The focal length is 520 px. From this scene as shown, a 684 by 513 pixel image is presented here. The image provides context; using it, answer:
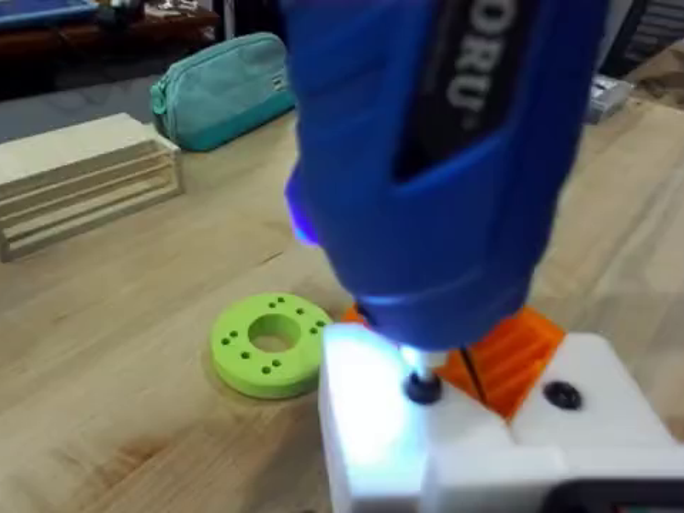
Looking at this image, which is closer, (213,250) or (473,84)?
(473,84)

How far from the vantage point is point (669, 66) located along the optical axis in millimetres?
1423

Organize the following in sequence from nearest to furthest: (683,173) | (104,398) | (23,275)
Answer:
(104,398)
(23,275)
(683,173)

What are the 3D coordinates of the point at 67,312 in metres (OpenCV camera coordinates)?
(-0.210, 0.043, 0.387)

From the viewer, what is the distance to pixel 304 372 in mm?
339

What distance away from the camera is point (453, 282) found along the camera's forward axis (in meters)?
0.111

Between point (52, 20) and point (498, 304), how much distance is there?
4.962ft

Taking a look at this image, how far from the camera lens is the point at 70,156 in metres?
0.476

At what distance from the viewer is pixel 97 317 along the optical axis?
0.387 metres

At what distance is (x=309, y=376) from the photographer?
0.340m

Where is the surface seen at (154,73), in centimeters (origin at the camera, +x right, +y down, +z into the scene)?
(-54.4, -53.1, 148.4)

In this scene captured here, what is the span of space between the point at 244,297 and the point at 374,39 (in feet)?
1.148

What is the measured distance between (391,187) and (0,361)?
1.179ft

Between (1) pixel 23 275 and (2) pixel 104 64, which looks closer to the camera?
(1) pixel 23 275

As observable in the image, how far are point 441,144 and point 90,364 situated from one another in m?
0.336

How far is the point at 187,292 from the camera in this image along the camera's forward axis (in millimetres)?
418

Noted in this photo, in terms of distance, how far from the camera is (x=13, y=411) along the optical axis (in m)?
0.316
